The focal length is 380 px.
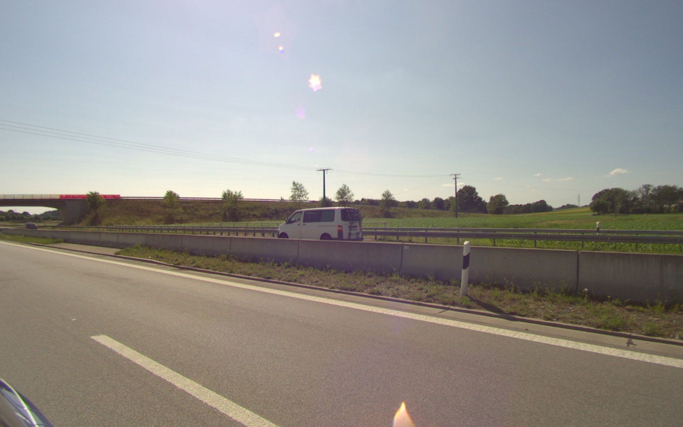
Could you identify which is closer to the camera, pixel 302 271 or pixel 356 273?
pixel 356 273

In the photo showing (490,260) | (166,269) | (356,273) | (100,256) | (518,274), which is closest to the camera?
(518,274)

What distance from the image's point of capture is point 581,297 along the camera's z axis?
6.38m

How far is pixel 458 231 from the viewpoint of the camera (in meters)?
21.6

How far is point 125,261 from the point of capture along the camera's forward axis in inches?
578

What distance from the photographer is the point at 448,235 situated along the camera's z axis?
21.9 metres

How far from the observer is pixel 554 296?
6.59 meters

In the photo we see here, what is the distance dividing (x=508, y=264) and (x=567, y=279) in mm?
990

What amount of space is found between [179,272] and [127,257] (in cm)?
553

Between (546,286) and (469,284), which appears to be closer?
(546,286)

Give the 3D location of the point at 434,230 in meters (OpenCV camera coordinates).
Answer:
(5.47, 0.96, 22.69)

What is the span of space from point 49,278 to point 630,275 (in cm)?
1323

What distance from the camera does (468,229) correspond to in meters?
21.4

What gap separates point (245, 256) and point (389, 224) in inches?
241

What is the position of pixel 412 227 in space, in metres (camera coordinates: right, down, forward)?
(3.03, 0.56, 16.43)

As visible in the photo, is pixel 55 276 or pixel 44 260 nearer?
pixel 55 276

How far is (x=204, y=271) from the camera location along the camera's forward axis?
11650 mm

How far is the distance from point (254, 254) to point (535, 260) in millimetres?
8325

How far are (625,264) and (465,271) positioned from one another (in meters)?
2.44

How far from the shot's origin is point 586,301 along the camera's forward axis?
6254 mm

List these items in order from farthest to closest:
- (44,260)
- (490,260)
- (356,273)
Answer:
1. (44,260)
2. (356,273)
3. (490,260)

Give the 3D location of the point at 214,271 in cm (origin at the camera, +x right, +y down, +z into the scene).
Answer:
(-389, 172, 1156)

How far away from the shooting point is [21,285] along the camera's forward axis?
29.5 feet
